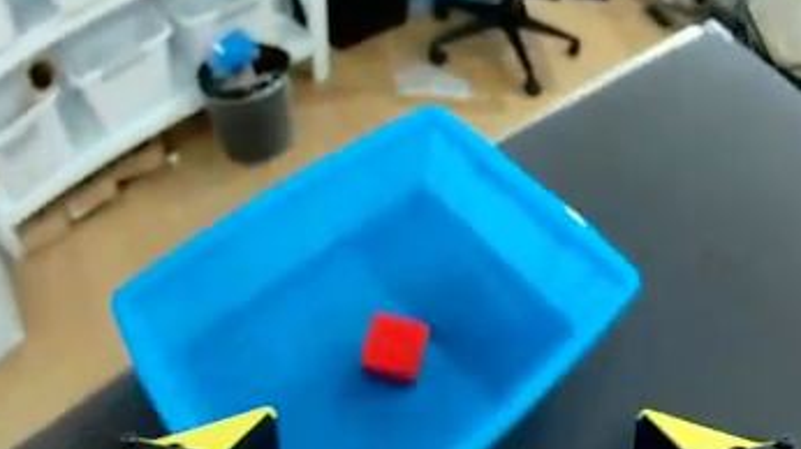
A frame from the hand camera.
### I'm about to grab the red cube @ (x=397, y=341). How wide is it? Round it. Write numbers in words.
Three centimetres

### distance from camera to the blue plastic box @ (x=417, y=225)? Round it. Write numbers in words.
Thirty-three centimetres

